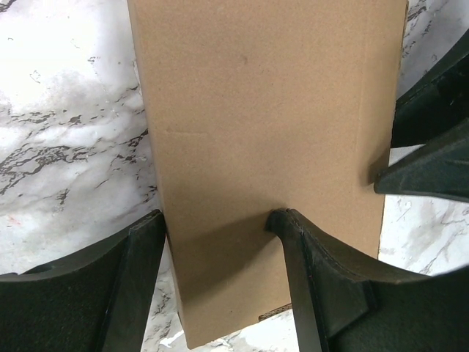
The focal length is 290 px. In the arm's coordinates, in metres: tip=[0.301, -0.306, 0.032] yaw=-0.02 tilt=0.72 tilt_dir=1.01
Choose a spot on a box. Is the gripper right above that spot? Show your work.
Box: pixel (269, 95)
Spot straight below the gripper: (223, 215)
Offset right in the image ≈ 0.016 m
Offset up in the image ≈ 0.059 m
Image right, in the arm's axes = (cos(yaw), sin(yaw)) = (cos(-0.02), sin(-0.02)) = (1.000, -0.020)
Image up, in the arm's axes = (-sin(yaw), cos(yaw)) = (0.020, 1.000)
Move = offset right × image right + offset up × image up = 0.016 × (1.000, -0.020) + 0.059 × (0.020, 1.000) = (0.017, 0.059) m
New position = tip + move = (0.301, -0.306) + (0.017, 0.059) = (0.318, -0.247) m
Distance to move = √(0.017² + 0.059²) = 0.061 m
Lined up (within 0.02 m)? 0.061 ≥ 0.02, so no
